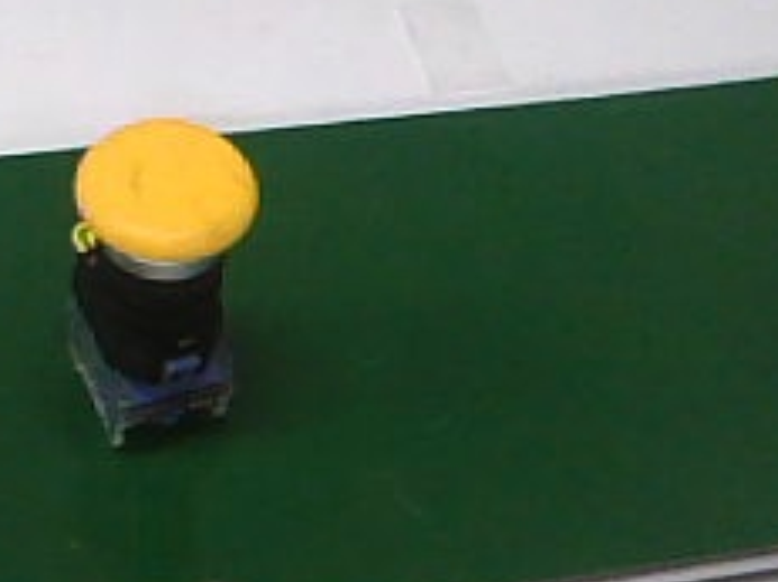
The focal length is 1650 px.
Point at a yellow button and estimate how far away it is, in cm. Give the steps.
Pixel: (166, 193)
Opposite edges: (75, 190), (257, 190)
Size in the image = 257 - 75 = 182 px
True size ≈ 3.7 cm
Distance = focal length · true size / size in the image = 1650 · 3.7 / 182 = 33.5 cm
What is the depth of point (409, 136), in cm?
45.5
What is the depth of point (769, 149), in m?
0.462
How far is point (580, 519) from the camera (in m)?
0.383
